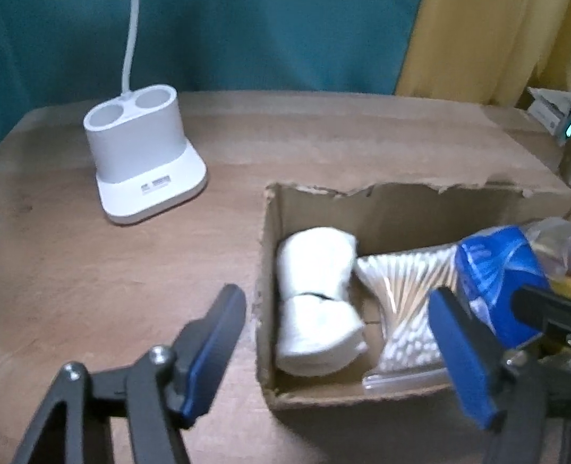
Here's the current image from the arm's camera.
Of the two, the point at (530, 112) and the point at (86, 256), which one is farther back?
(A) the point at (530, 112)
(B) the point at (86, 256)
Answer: A
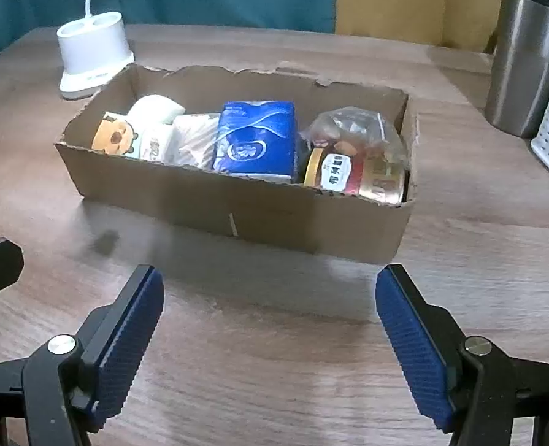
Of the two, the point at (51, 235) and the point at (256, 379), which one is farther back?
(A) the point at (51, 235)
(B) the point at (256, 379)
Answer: A
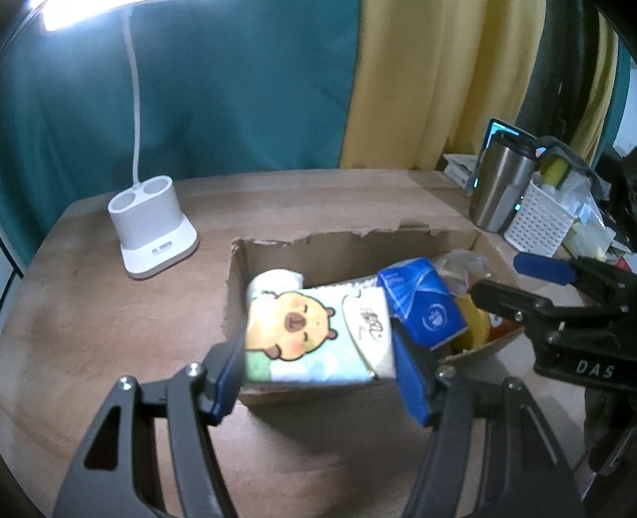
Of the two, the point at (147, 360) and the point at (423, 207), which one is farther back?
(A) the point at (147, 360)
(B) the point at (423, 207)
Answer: B
